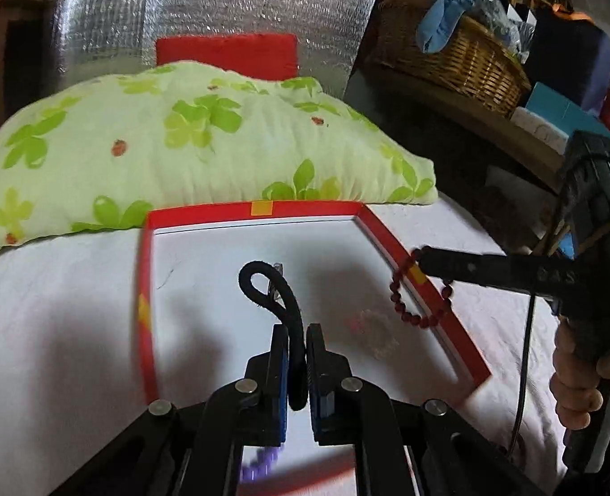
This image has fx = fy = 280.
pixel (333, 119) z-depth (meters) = 0.37
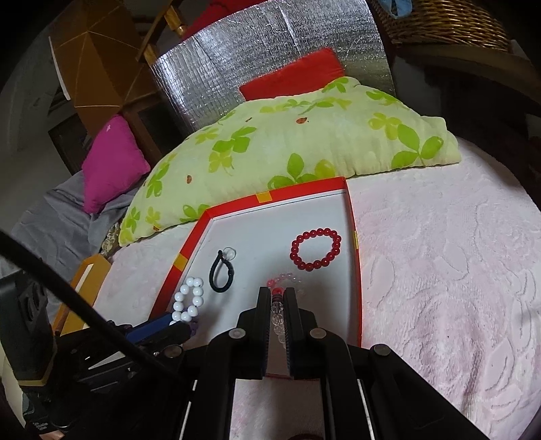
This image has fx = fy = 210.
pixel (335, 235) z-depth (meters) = 0.25
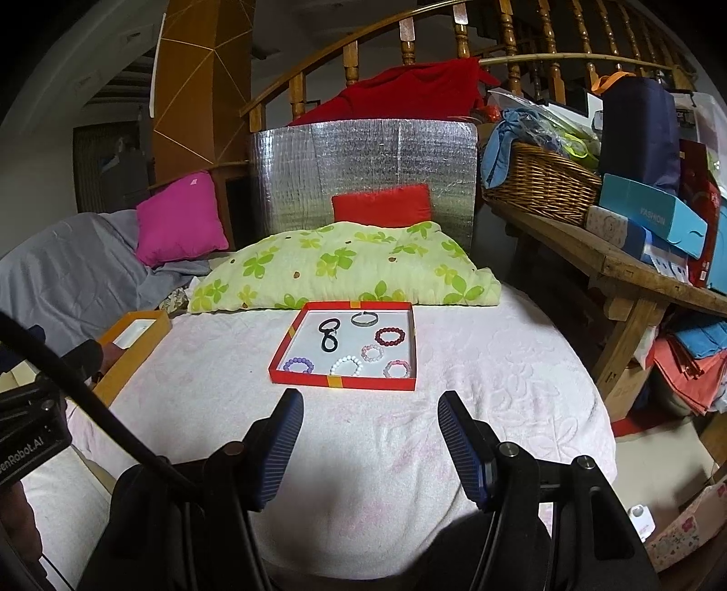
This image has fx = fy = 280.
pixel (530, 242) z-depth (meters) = 1.10
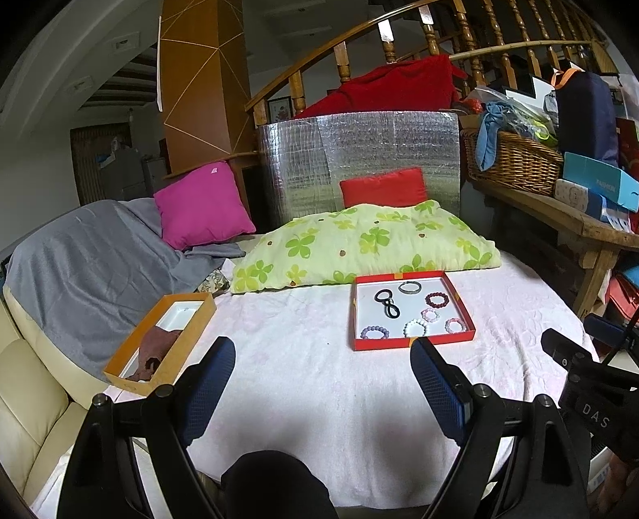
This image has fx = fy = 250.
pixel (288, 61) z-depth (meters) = 3.47
